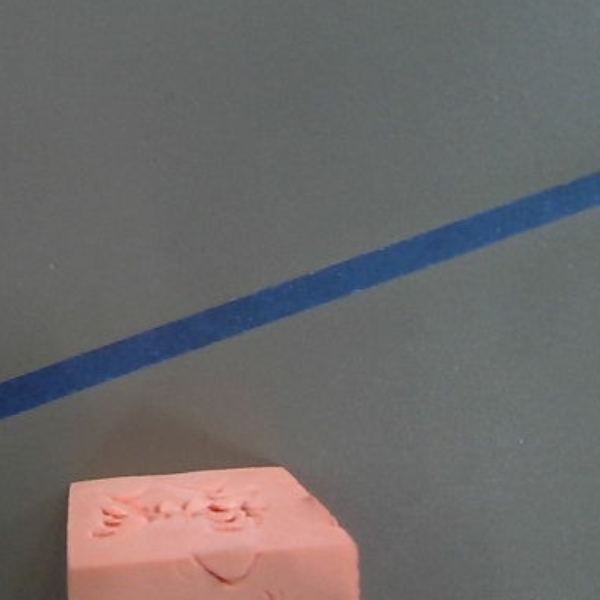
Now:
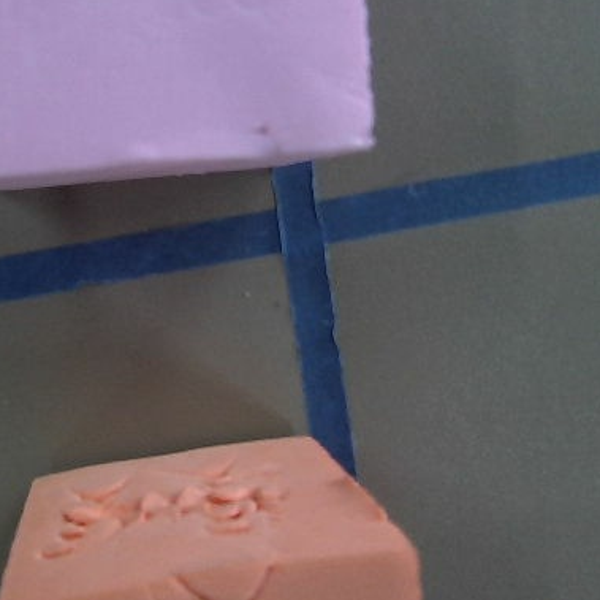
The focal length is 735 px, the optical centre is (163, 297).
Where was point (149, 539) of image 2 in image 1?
moved
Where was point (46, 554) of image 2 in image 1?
moved
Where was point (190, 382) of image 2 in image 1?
out of view
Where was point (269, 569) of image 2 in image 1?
moved
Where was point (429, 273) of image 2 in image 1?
out of view
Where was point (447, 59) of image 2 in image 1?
out of view
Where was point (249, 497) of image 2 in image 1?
moved
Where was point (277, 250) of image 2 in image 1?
out of view
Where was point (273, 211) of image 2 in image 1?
out of view
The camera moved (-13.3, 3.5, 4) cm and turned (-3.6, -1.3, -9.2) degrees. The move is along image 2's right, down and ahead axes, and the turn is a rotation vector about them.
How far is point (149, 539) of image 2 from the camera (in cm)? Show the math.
Match in image 1: it moved, so can't triangulate
Depth ≈ 11.6 cm
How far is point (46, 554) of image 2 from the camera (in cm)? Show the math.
Match in image 1: it moved, so can't triangulate
Depth ≈ 11.7 cm
